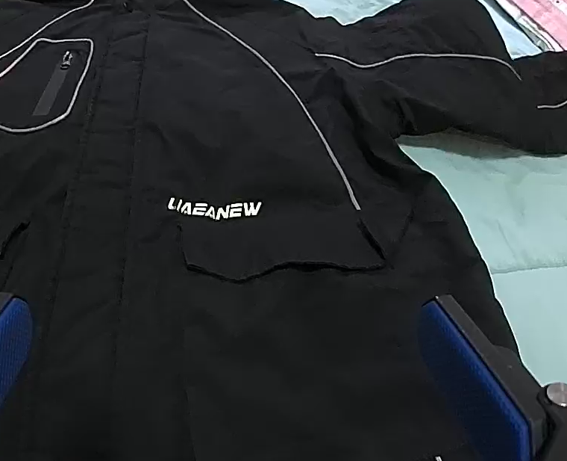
[request] Camera-to-point (463, 186) range in centimetres? Digits only.
[reply] 37.8
[request] What's the range from the camera to point (180, 259) in centimetres? Digits only.
[reply] 27.6
[request] How much more remote from the camera is point (546, 6) than point (271, 371) in centimetres? Digits only.
[reply] 36.0
[request] Give me the depth of point (348, 205). (in centimetres) Digits only.
[reply] 33.7
[request] Measure the straight-line distance from point (348, 205) to point (271, 371). (in centimetres) Digits only.
[reply] 14.4
[request] Distance of point (215, 90) relative to point (546, 6) in centimetres? Digits only.
[reply] 59.9
[request] What's the length of the vector from point (463, 186) to point (180, 259) in centimetres? Digits only.
[reply] 24.9
